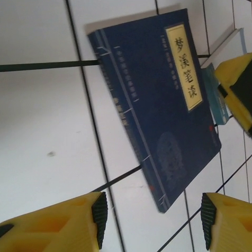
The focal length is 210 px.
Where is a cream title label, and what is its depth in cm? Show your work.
Location: (186, 67)
Edge pixels: (174, 26), (195, 106)
Apparent size = sqrt((195 - 174)^2 + (106 - 26)^2) = 83 px
True size ≈ 9.2 cm
Depth = focal length * true size / apparent size = 210 * 9.2 / 83 = 23.3 cm
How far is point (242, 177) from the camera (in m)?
0.391
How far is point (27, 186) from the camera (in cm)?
13.2
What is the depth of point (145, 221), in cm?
20.7
